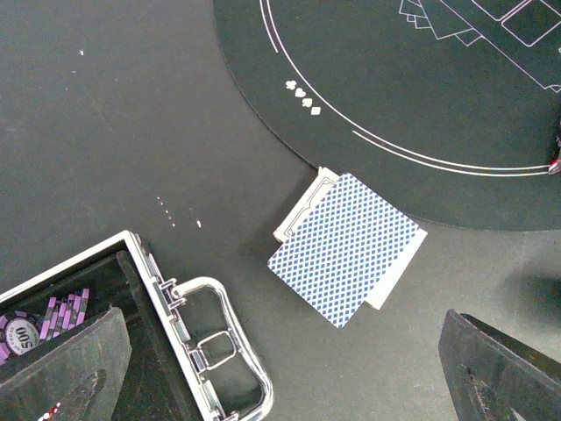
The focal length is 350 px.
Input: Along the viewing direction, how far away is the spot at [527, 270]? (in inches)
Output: Somewhere near 9.9 inches.
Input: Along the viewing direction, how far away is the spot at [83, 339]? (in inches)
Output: Somewhere near 3.0 inches.
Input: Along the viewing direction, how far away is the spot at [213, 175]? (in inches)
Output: Somewhere near 11.1 inches.
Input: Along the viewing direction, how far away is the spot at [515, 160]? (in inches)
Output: Somewhere near 10.7 inches.
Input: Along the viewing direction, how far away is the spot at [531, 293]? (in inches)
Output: Somewhere near 9.8 inches.
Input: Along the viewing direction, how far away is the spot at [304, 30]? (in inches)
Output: Somewhere near 12.2 inches.
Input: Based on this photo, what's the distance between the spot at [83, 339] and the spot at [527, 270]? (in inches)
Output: roughly 11.3 inches
